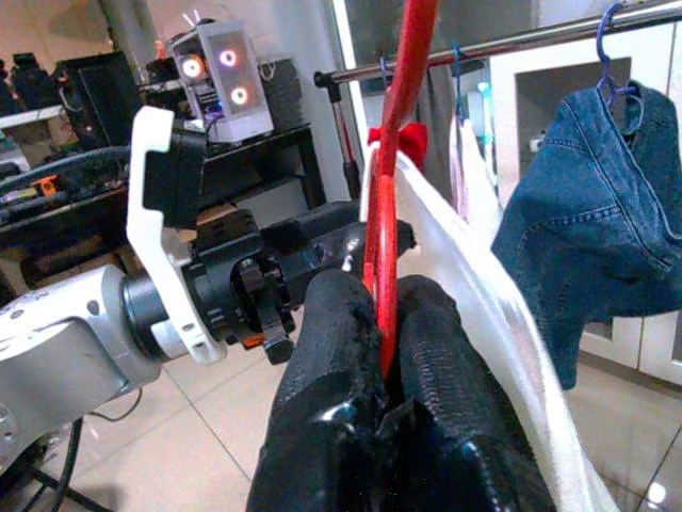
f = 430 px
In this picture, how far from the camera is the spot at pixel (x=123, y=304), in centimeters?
That's 19.9 centimeters.

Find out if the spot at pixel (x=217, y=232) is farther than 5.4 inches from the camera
yep

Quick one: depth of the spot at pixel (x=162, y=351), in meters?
The depth is 0.207 meters.

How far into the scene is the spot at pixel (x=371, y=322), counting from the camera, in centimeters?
Close to 7.2 centimeters.

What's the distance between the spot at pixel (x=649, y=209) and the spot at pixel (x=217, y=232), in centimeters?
Estimated: 38.7 centimeters.

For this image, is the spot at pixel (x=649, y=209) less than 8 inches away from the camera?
nope

